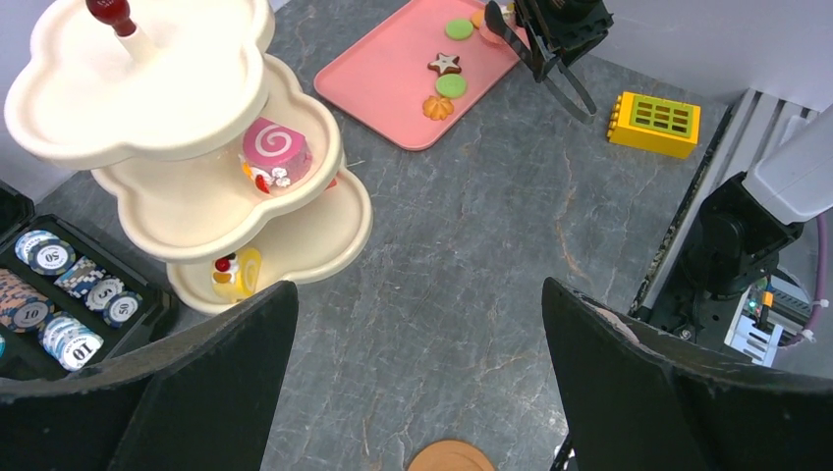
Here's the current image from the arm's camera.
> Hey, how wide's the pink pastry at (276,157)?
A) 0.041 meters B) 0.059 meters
B
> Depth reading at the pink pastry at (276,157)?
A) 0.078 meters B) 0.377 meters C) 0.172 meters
B
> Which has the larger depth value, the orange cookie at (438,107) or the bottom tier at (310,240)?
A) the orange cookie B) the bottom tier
A
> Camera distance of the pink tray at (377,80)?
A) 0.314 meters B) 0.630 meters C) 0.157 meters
B
